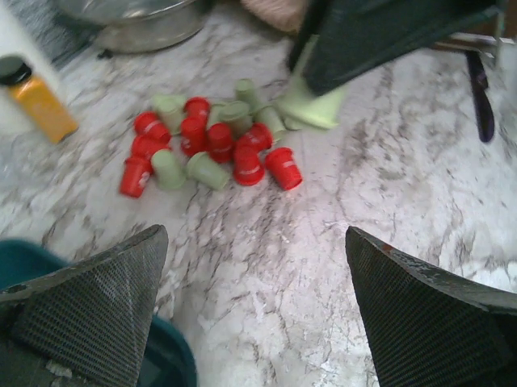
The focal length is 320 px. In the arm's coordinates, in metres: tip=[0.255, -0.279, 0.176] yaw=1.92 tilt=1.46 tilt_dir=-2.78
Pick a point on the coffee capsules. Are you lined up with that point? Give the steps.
Coffee capsules: at (214, 148)
Spot straight below the gripper: (262, 316)
Gap right in the picture ≈ -0.054 m
Gap up in the picture ≈ 0.184 m
Picture right, in the arm's axes = (cos(yaw), sin(yaw)) = (cos(1.92), sin(1.92)) = (-0.342, 0.940)
Picture up, in the arm's axes = (-sin(yaw), cos(yaw)) = (-0.940, -0.342)
Move = gap right × picture right + gap up × picture up = -0.054 × (-0.342, 0.940) + 0.184 × (-0.940, -0.342) = (-0.154, -0.114) m
Goal = tip + move = (0.255, -0.279) + (-0.154, -0.114) = (0.101, -0.393) m
Length of the move = √((-0.154)² + (-0.114)²) = 0.192 m
Lined up (within 0.02 m)? 0.192 ≥ 0.02, so no
